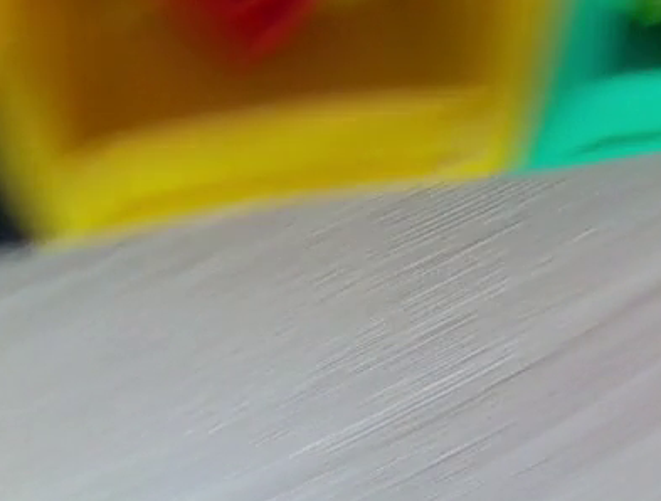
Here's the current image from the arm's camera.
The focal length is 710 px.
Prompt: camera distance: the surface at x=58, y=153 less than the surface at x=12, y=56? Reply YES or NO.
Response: NO.

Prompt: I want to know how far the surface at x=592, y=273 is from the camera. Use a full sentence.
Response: The distance between the lens and the surface at x=592, y=273 is 0.218 m.

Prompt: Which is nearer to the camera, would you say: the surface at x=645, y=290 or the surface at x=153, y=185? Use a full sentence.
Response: In this photo, of the surface at x=645, y=290 and the surface at x=153, y=185, the one closer to the camera is the surface at x=153, y=185.

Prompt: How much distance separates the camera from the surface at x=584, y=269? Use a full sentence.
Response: In this image, the depth of the surface at x=584, y=269 is roughly 0.218 m.

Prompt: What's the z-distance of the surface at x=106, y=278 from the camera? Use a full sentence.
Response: From the viewpoint of this photo, the surface at x=106, y=278 is 0.205 m away.

